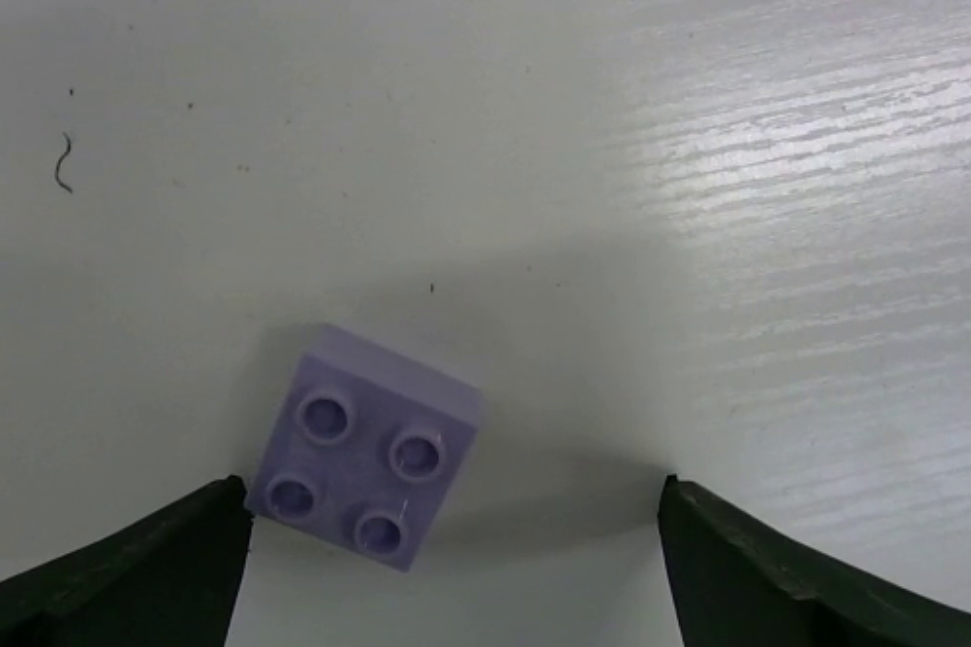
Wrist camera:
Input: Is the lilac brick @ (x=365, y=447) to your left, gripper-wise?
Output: yes
